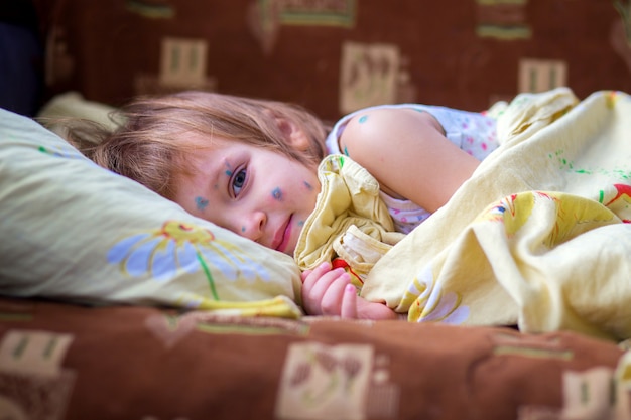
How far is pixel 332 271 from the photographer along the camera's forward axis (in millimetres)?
818

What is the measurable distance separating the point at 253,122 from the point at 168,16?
0.64 meters

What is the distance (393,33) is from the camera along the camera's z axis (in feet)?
4.93

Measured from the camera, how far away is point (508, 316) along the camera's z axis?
714 millimetres

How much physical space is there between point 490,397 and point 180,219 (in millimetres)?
394

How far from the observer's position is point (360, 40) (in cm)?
151

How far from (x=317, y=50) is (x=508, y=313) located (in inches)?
37.9

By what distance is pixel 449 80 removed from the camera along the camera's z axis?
4.91 feet

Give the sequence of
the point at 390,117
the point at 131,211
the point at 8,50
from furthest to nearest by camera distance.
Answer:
the point at 8,50 > the point at 390,117 > the point at 131,211

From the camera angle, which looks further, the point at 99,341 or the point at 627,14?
the point at 627,14

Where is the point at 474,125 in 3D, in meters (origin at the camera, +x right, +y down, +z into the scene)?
(0.27, -0.14, 1.09)

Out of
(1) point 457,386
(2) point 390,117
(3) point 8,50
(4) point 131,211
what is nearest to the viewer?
(1) point 457,386

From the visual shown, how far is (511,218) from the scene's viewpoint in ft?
2.41

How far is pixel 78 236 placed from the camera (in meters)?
0.68

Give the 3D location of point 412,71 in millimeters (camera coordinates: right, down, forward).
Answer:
(229, -328, 1505)

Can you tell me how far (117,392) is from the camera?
55cm

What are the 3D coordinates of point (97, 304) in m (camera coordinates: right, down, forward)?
(-0.23, 0.10, 0.68)

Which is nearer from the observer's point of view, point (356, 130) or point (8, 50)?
point (356, 130)

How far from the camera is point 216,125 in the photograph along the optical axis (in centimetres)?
99

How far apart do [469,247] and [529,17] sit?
0.98m

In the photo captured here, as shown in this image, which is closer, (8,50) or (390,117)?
(390,117)

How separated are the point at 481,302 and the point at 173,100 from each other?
635 millimetres

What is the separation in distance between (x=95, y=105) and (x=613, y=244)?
1.12 m
